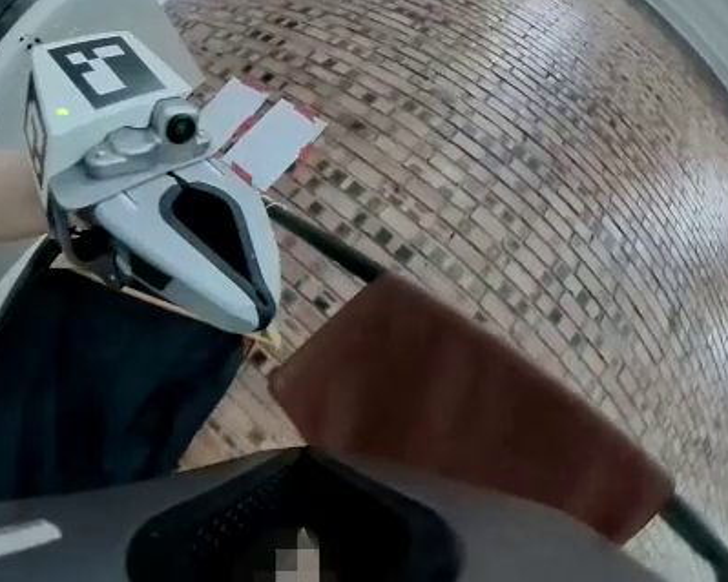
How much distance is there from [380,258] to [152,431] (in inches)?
28.54

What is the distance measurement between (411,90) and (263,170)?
1.910 feet

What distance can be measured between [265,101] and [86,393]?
101.1 centimetres

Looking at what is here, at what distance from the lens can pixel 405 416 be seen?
19.8cm

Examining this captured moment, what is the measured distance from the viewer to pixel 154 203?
0.106 metres

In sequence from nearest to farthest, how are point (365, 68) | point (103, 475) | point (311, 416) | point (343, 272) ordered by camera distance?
point (311, 416)
point (103, 475)
point (343, 272)
point (365, 68)

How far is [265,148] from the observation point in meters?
0.809

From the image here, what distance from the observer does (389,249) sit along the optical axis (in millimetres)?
786

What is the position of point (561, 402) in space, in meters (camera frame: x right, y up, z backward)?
(0.144, -0.076, -0.174)

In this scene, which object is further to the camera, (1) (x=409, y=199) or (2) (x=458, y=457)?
(1) (x=409, y=199)

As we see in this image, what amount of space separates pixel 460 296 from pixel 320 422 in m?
0.654

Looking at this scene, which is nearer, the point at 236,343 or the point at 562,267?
the point at 236,343

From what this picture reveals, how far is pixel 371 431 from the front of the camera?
201mm

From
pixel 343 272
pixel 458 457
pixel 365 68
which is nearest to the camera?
pixel 458 457

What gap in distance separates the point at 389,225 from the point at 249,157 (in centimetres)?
50.3

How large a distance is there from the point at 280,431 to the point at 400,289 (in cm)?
66.0

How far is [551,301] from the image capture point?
0.794 metres

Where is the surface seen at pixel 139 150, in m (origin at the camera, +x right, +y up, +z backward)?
(-0.103, 0.071, -0.097)

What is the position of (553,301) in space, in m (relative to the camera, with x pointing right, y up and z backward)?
(0.586, -0.025, -0.794)

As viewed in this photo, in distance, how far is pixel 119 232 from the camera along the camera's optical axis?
92 millimetres

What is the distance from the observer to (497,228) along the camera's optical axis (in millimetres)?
811

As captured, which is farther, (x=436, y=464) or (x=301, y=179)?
(x=301, y=179)

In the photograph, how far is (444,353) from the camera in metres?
0.214
